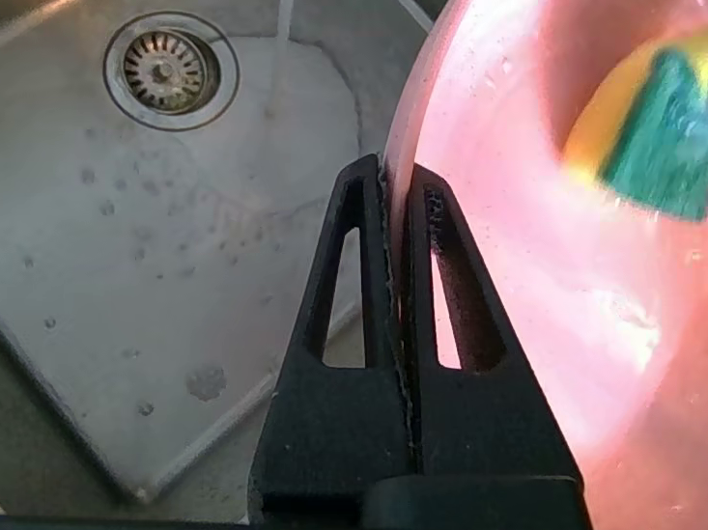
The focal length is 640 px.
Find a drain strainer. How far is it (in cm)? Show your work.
Pixel: (169, 62)
Endpoints: (104, 70), (238, 70)
Apparent size = 238 - 104 = 134 px
True size: about 11.6 cm
Depth = focal length * true size / apparent size = 640 * 11.6 / 134 = 55.4 cm
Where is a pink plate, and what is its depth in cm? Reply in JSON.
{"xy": [658, 303], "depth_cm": 20.6}
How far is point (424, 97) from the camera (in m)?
0.126
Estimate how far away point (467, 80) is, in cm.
15.6
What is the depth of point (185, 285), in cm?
51.1
